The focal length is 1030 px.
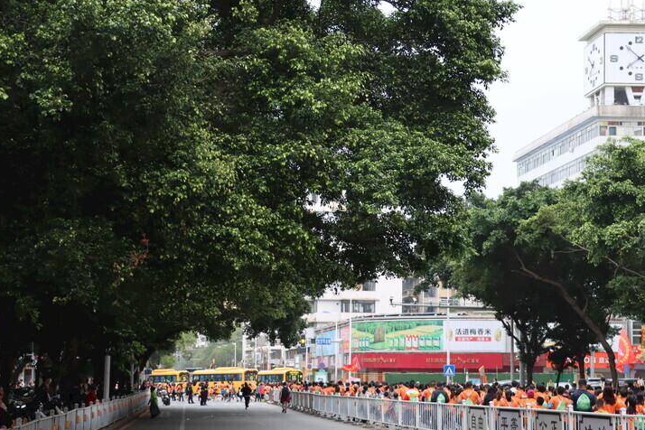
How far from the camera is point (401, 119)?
16.4 metres

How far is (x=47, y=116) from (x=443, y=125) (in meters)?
6.35

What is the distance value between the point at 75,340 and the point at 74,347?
2709 millimetres

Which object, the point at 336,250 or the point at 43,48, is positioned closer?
the point at 43,48

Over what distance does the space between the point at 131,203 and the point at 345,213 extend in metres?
3.18

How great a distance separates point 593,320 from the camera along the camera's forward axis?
49.9 m

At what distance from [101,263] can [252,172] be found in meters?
2.42

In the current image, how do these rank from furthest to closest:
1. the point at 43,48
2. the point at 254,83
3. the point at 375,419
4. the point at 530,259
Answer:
the point at 530,259 → the point at 375,419 → the point at 254,83 → the point at 43,48

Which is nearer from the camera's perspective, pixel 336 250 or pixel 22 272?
pixel 22 272

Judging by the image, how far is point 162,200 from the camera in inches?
545

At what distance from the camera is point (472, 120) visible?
55.2ft

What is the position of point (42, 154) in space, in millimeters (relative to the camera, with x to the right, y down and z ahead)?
(-3784, -823, 14138)

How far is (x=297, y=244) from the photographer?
1481 centimetres

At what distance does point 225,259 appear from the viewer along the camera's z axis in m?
14.0

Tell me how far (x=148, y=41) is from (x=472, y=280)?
3895 cm

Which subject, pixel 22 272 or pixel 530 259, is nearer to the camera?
pixel 22 272

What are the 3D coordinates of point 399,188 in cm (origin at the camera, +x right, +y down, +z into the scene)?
(115, -40, 1538)

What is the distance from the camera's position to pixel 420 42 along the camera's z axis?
668 inches

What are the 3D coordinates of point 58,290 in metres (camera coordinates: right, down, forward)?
(-4.19, 1.20, 16.49)

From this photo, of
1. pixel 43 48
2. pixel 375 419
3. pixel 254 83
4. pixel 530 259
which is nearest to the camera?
pixel 43 48

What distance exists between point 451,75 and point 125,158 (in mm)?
5660

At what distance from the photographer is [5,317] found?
21.9 m

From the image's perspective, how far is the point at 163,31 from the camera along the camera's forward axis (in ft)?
41.1
